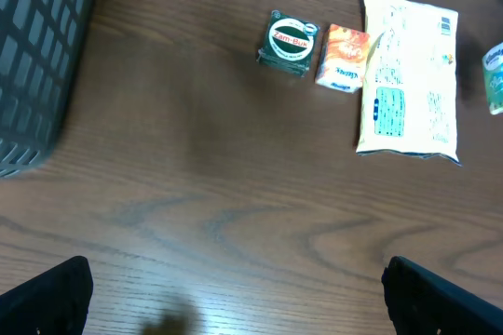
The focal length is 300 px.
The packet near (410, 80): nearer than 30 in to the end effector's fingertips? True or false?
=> True.
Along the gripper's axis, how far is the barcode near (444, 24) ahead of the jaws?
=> 13.7 in.
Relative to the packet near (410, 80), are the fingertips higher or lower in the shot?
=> Lower.
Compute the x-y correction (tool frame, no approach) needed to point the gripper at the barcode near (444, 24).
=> 10.4 in right; 2.7 in up.
